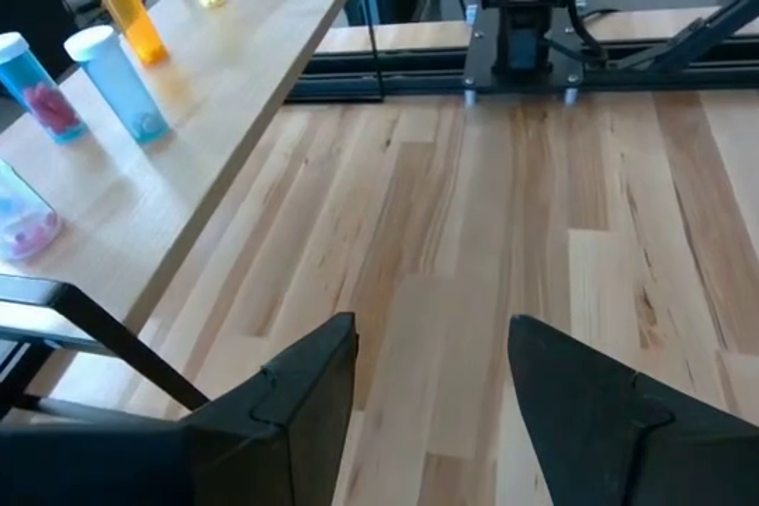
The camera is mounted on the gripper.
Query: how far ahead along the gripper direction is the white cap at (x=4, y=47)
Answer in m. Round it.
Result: 0.18 metres.
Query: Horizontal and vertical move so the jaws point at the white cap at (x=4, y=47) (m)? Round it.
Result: Left by 0.23 metres / up by 0.08 metres.
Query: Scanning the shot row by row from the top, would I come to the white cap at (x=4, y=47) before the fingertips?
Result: Yes.
